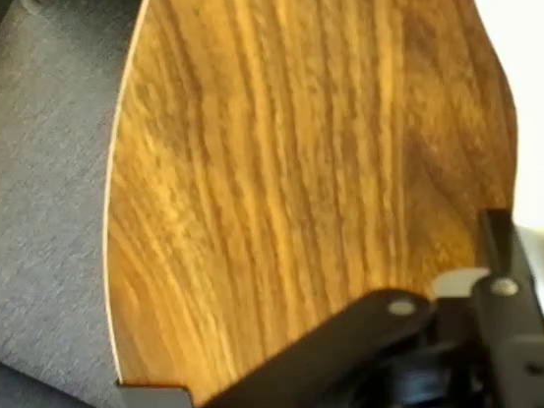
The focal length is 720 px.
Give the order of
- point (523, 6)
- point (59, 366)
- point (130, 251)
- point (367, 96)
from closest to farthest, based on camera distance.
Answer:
point (523, 6) < point (367, 96) < point (130, 251) < point (59, 366)

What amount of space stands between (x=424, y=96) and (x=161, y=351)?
14.5cm

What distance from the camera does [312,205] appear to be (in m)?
0.228

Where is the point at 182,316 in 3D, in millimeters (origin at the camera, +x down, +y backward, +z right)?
(40, -269, -31)

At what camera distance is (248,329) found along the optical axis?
267 millimetres

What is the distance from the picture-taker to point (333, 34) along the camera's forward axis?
0.192 metres

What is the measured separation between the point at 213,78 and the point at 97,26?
2.970 feet

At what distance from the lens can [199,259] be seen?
250mm

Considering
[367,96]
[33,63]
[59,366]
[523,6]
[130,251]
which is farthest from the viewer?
[59,366]

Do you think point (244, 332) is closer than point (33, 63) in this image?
Yes

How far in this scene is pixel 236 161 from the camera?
0.223 m

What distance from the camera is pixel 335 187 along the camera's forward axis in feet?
0.729

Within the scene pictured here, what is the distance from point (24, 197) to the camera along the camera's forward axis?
1.184 meters

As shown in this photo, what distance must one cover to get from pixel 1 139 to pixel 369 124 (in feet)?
3.316

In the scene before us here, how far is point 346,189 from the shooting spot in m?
0.221

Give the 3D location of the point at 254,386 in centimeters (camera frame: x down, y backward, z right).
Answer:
(2.5, -10.3, -0.2)

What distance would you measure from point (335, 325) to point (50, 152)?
106.7cm

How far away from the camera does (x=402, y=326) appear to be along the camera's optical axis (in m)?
0.114

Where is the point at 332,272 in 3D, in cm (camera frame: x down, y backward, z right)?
(2.3, -24.3, 2.0)

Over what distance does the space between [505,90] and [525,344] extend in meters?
0.109

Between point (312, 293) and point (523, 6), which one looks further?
point (312, 293)

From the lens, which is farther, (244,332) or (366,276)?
(244,332)

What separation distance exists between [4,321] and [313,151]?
1.251 m
